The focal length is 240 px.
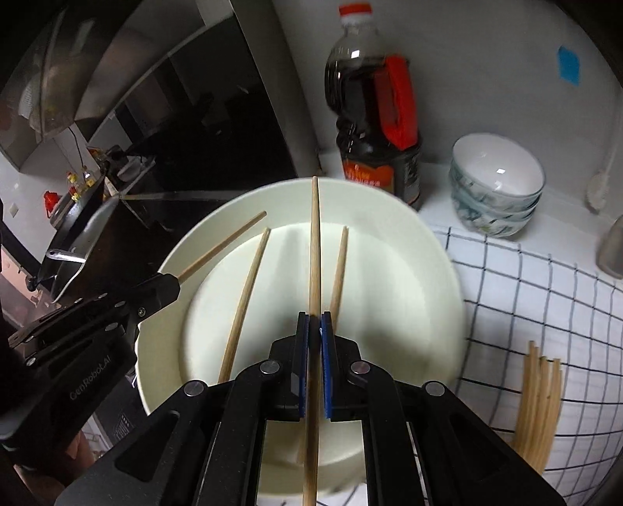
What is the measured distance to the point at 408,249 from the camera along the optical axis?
0.680 feet

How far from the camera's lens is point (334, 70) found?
6.71 inches

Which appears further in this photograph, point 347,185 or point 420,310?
point 347,185

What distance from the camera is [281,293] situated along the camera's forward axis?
24.0 cm

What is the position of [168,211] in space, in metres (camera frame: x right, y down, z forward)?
(-0.346, -0.129, 0.485)

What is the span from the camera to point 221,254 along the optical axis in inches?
11.25

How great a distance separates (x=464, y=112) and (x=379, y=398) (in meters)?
0.32

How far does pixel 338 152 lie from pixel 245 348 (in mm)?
313

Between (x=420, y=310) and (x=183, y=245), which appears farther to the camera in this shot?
(x=183, y=245)

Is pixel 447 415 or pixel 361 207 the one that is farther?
pixel 361 207

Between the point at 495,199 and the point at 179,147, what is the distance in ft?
1.63

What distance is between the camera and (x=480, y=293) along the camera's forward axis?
20.0 centimetres

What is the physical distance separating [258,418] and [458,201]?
26.9 cm

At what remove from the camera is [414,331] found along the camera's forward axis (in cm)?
18.5

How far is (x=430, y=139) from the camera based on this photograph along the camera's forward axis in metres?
0.27

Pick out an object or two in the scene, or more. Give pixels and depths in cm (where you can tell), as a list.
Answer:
- checked cloth [545,296]
- dark sauce bottle [374,117]: 19.7 cm
- cream oval basin [432,273]: 17.4 cm

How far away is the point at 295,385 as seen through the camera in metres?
0.07

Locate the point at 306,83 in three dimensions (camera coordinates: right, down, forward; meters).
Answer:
(-0.010, -0.260, 0.271)
